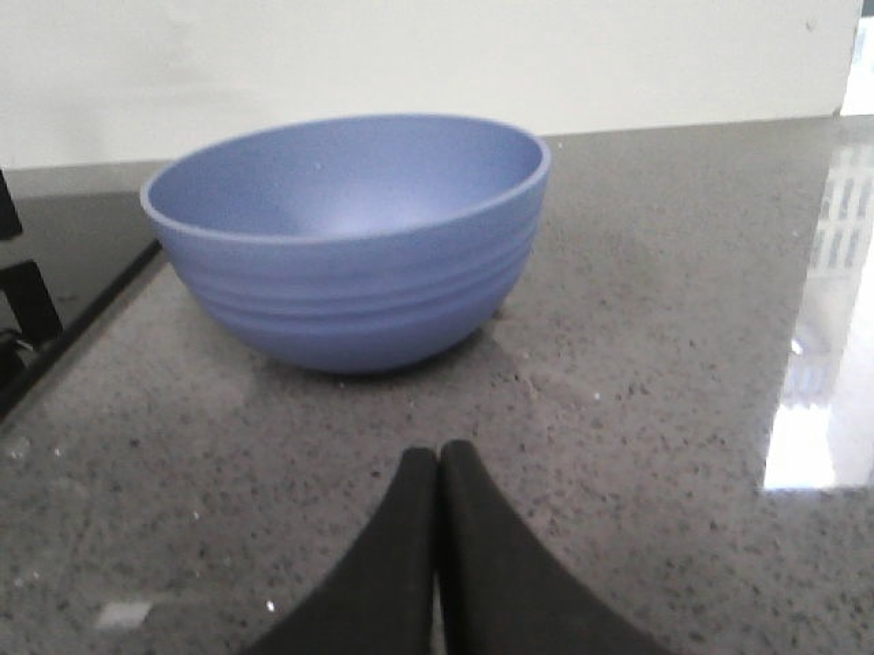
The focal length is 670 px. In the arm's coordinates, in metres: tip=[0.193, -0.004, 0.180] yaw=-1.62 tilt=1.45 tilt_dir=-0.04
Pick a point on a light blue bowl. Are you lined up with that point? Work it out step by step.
Light blue bowl: at (350, 244)
Where the gripper would land, going straight down: below the image
Gap right in the image ≈ -0.023 m
Gap up in the image ≈ 0.086 m
Image right, in the arm's axes = (cos(yaw), sin(yaw)) = (cos(-1.62), sin(-1.62)) = (-0.049, -0.999)
Image up, in the arm's axes = (-sin(yaw), cos(yaw)) = (0.999, -0.049)
Move = gap right × image right + gap up × image up = -0.023 × (-0.049, -0.999) + 0.086 × (0.999, -0.049) = (0.087, 0.019) m
Target = tip + move = (0.193, -0.004) + (0.087, 0.019) = (0.280, 0.015) m
Length of the move = √(0.087² + 0.019²) = 0.089 m
Lined up (within 0.02 m)? 0.089 ≥ 0.02, so no
